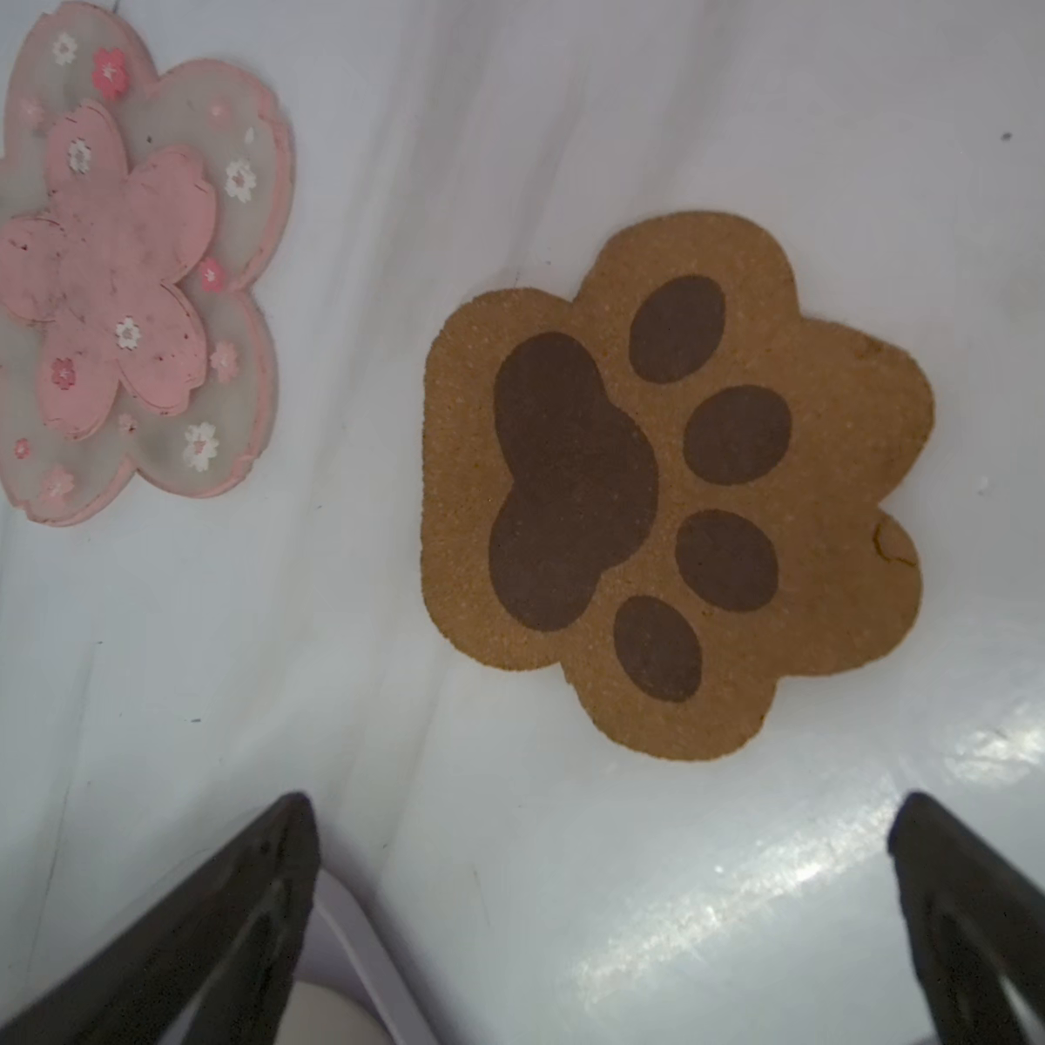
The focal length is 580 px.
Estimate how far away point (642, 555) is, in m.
0.143
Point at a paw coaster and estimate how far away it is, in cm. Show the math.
Pixel: (669, 437)
Edges: (424, 479), (890, 490)
Size in the image = √((890 - 424)² + (490 - 479)²) = 466 px
Physical size ≈ 11.5 cm
Depth = focal length · physical size / size in the image = 580 · 11.5 / 466 = 14.3 cm
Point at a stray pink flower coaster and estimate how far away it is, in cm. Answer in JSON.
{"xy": [106, 241], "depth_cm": 18.8}
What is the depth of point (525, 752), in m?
0.157
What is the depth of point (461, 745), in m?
0.162
